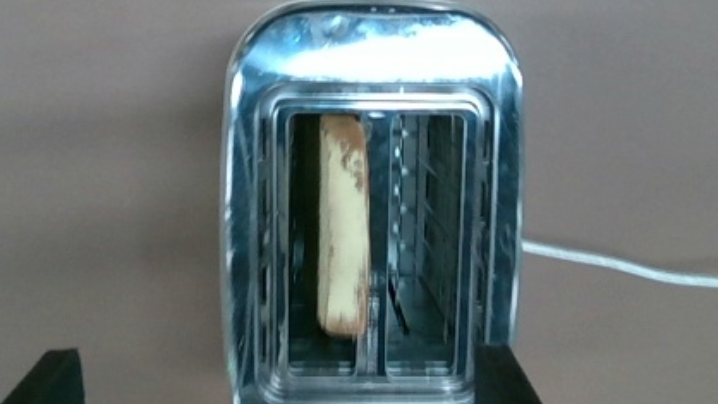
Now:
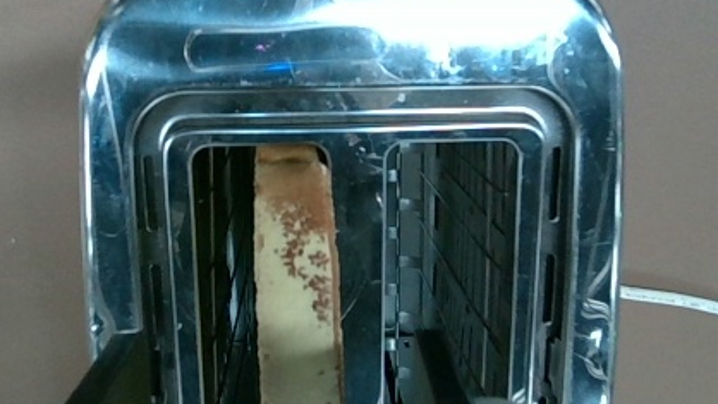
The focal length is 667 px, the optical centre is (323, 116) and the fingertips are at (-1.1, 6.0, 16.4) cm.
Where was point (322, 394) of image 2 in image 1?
[358, 231]
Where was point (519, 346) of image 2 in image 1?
[465, 232]
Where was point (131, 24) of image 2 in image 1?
[261, 46]
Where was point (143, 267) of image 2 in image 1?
[258, 180]
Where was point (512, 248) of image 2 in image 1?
[463, 177]
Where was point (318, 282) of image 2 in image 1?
[357, 174]
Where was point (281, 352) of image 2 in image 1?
[338, 207]
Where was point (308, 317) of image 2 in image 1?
[352, 190]
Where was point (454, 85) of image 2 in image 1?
[430, 83]
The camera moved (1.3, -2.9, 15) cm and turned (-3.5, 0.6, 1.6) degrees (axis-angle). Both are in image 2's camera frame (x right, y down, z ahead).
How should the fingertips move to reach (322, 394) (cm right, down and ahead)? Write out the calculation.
Same point in image 1: (358, 231)
Lens distortion: small
Without the rotation = (358, 231) rotated by (3.5, -0.6, -1.6) degrees = (353, 188)
Disparity in y = 188 - 394 = -206 px
Pixels from centre = 188 - 116 = 72 px
Depth = (focal length * move down - pixels from centre * move ahead) / disparity = (667 * (-2.9) - 72 * 15) / (-206) = (-1934.3 - 1080) / (-206) = -3014.3 / (-206) = 14.6 cm
Right of the camera = (x - centre x) * depth / focal length = (322 - 323) * 14.6 / 667 = 0.0 cm
Down from the camera = (y - centre y) * depth / focal length = (394 - 116) * 14.6 / 667 = 6.1 cm
From the fingertips = (right, down, depth) - fingertips = (0.0, 6.1, 14.6) - (-1.1, 6.0, 16.4) = (1.1, 0.1, -1.8) cm
Between the fingers? yes
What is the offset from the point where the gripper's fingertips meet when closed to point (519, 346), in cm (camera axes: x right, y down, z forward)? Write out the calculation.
Same point in image 1: (465, 232)
Lens distortion: small
Without the rotation = (465, 232) rotated by (3.5, -0.6, -1.6) degrees = (459, 186)
Disparity in y = 186 - 346 = -160 px
Pixels from centre = 186 - 116 = 70 px
Depth = (focal length * move down - pixels from centre * move ahead) / disparity = (667 * (-2.9) - 70 * 15) / (-160) = (-1934.3 - 1050) / (-160) = -2984.3 / (-160) = 18.7 cm
Right of the camera = (x - centre x) * depth / focal length = (519 - 323) * 18.7 / 667 = 5.5 cm
Down from the camera = (y - centre y) * depth / focal length = (346 - 116) * 18.7 / 667 = 6.4 cm
From the fingertips = (right, down, depth) - fingertips = (5.5, 6.4, 18.7) - (-1.1, 6.0, 16.4) = (6.6, 0.4, 2.3) cm
Between the fingers? no
